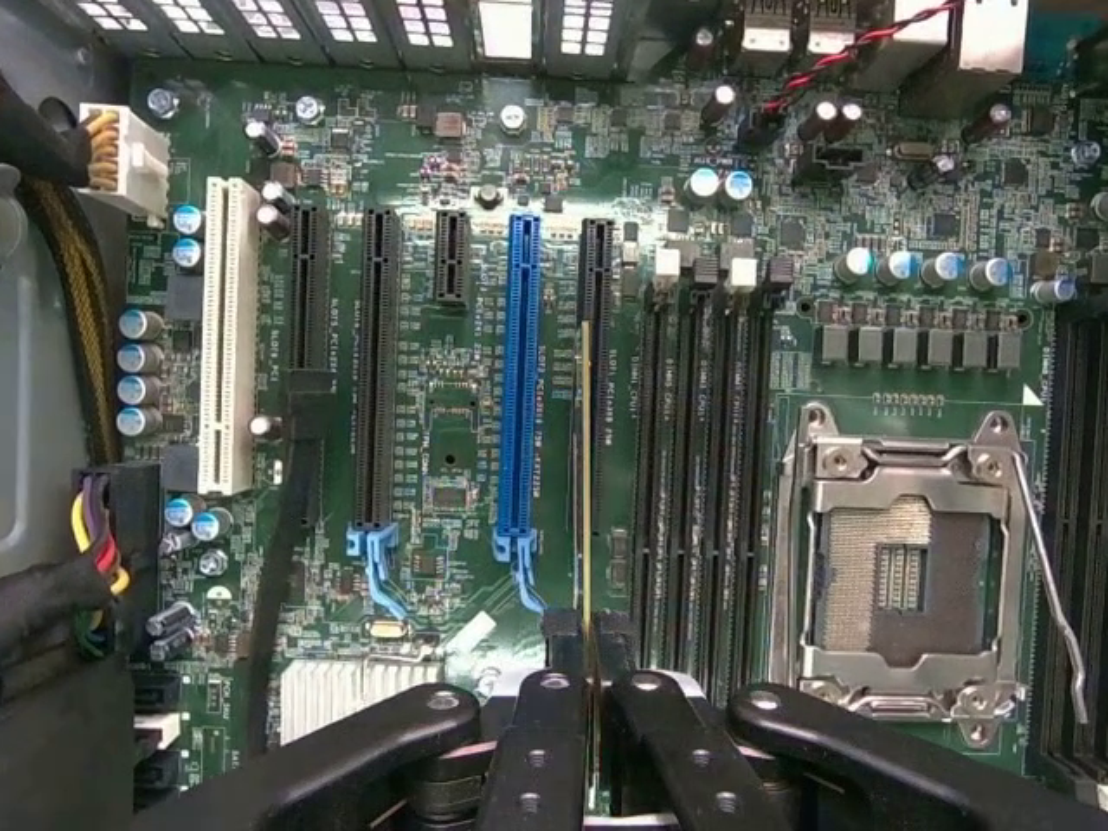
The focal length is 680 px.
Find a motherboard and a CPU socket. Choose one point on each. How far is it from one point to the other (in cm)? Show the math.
Motherboard: at (682, 380), depth ≈ 19.6 cm
CPU socket: at (902, 532), depth ≈ 20.1 cm
Difference in the image plane ≈ 8.0 cm
Depth difference = 20.1 − 19.6 = 0.5 cm
Straight-line distance = √(difference in the image plane² + depth difference²) = √(8.0² + 0.5²) = 8.0 cm
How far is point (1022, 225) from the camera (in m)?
0.202
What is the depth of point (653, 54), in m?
0.197
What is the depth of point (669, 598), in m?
0.200
